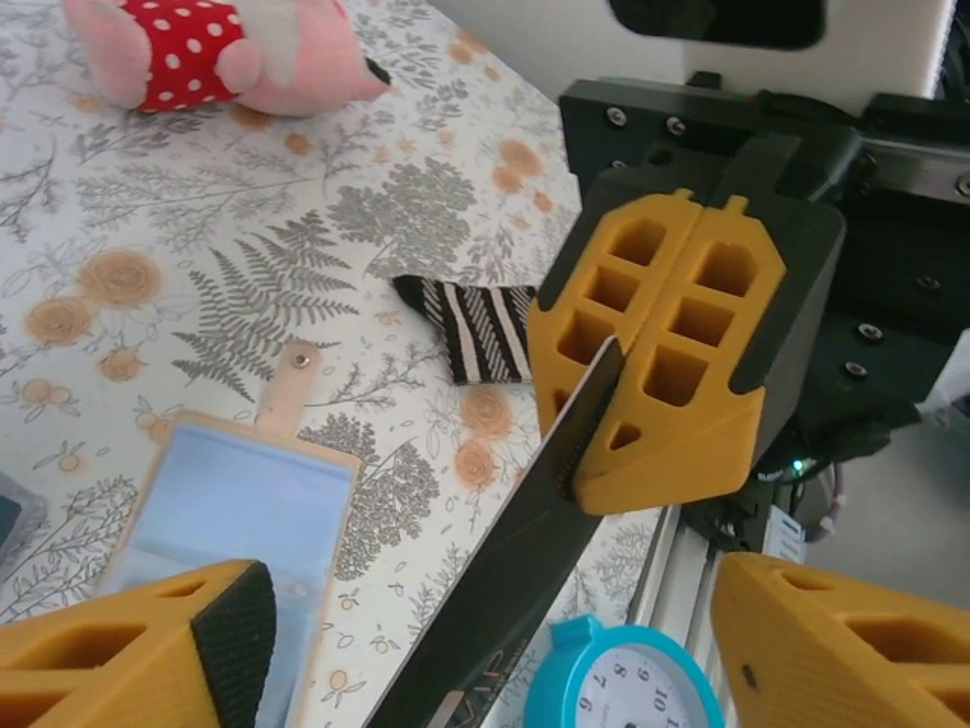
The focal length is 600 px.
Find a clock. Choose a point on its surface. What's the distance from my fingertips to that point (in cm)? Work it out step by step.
Where the fingertips would meet: at (490, 586), depth ≈ 9.3 cm
Clock: at (625, 684), depth ≈ 32.4 cm
Ahead = object depth - fingertip depth = 32.4 - 9.3 = 23.1 cm
Right of the fingertips ≈ 7.8 cm
Down from the fingertips ≈ 14.1 cm
Total distance = √(ahead² + right² + down²) = √(23.1² + 7.8² + 14.1²) = 28.2 cm
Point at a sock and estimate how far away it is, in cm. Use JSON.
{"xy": [472, 325], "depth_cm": 42.1}
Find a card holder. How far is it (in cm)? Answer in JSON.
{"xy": [229, 517], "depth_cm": 29.7}
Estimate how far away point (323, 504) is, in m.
0.319
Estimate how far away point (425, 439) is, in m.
0.380
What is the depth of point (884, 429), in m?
0.380
